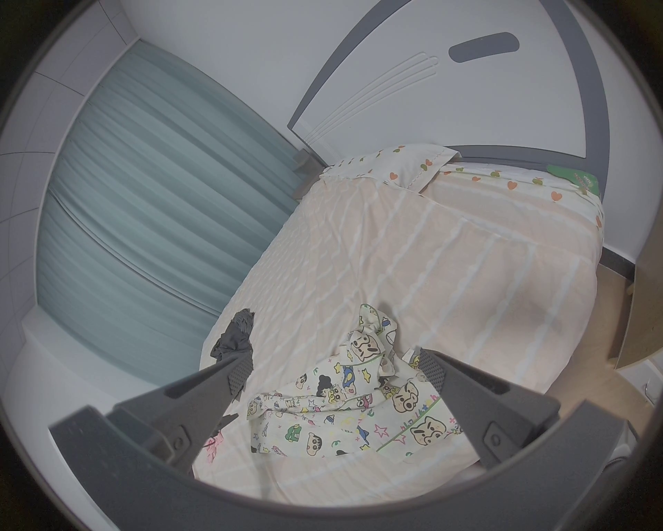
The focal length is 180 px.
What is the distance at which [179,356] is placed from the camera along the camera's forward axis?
153.5 centimetres

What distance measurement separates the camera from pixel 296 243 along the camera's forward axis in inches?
36.13

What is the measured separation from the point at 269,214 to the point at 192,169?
0.781 m

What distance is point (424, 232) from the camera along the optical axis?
0.357m

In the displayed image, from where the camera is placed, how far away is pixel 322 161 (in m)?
1.245

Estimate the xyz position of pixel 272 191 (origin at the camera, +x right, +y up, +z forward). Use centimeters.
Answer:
(-52.9, 66.7, 149.2)

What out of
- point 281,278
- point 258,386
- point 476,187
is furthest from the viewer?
point 281,278

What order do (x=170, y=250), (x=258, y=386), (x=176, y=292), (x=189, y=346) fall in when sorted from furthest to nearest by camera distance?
(x=189, y=346) → (x=176, y=292) → (x=170, y=250) → (x=258, y=386)

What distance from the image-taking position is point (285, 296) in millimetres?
713

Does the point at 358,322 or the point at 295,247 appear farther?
the point at 295,247

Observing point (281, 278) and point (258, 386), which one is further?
point (281, 278)

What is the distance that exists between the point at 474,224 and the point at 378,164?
1.155 feet

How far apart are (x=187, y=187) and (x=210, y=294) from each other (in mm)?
999

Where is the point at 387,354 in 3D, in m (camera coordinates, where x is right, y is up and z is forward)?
(0.095, -0.147, 0.271)

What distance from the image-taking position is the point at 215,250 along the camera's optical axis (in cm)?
143.5

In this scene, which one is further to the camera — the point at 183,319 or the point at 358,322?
the point at 183,319

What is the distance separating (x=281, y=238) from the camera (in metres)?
1.180

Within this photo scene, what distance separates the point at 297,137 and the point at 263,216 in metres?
0.736

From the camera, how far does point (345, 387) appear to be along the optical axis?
0.957 feet

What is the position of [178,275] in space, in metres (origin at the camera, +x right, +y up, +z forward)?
(-1.419, -0.088, 1.342)

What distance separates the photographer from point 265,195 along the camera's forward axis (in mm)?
1478

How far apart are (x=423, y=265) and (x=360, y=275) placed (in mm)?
154

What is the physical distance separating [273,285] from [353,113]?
854mm
